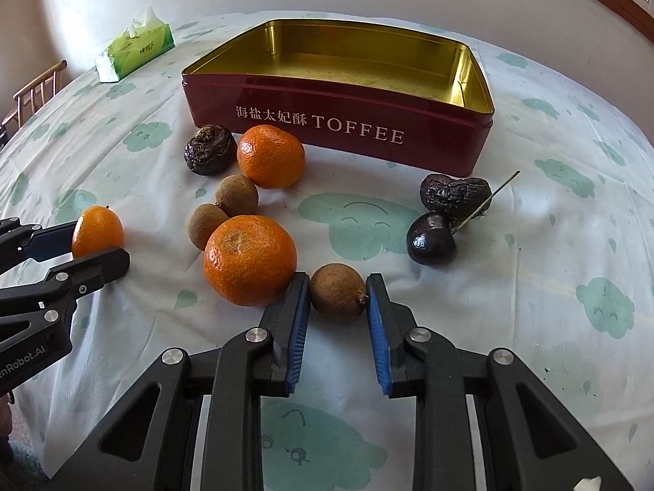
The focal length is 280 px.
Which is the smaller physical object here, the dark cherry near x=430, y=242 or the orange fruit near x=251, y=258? dark cherry
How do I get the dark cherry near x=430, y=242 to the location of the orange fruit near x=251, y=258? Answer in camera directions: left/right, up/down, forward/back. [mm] left 77 / down 4 / back 21
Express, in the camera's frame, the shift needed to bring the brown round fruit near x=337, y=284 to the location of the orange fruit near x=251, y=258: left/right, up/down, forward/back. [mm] left 33 / up 11 / back 4
